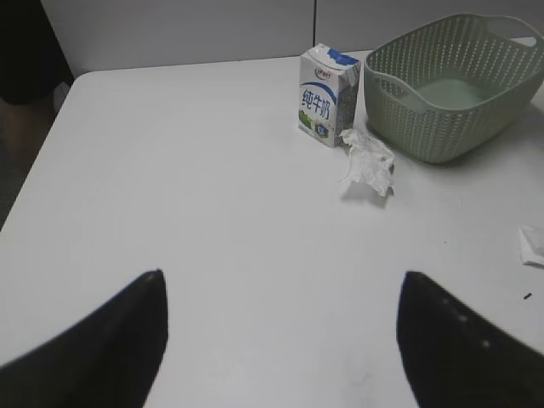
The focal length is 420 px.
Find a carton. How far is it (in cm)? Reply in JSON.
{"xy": [327, 95], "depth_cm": 49.5}
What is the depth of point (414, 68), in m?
0.594
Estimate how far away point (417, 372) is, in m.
0.105
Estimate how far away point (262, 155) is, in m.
0.532
